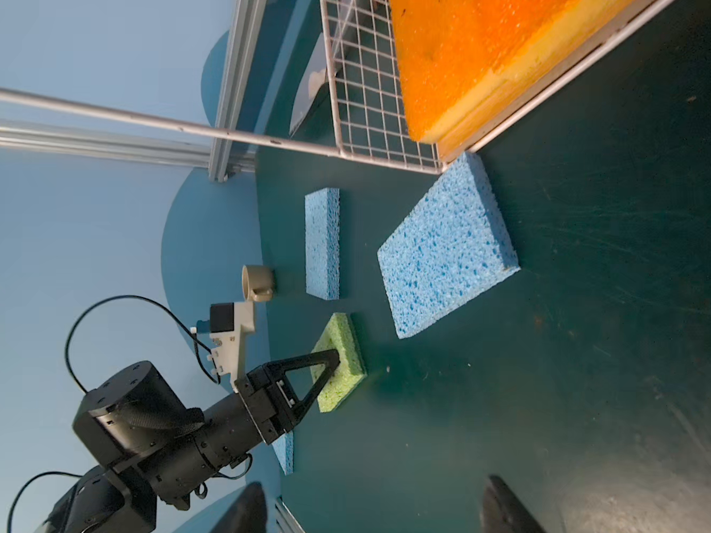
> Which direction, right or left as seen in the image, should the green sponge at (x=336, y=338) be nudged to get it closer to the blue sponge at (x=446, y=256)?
Right.
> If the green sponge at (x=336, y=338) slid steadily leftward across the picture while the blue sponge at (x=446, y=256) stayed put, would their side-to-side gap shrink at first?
No.
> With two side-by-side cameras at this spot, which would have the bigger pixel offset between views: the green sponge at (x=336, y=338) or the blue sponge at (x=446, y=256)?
The blue sponge.
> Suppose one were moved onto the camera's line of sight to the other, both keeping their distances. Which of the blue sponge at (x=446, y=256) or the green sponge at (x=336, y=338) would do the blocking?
The blue sponge.
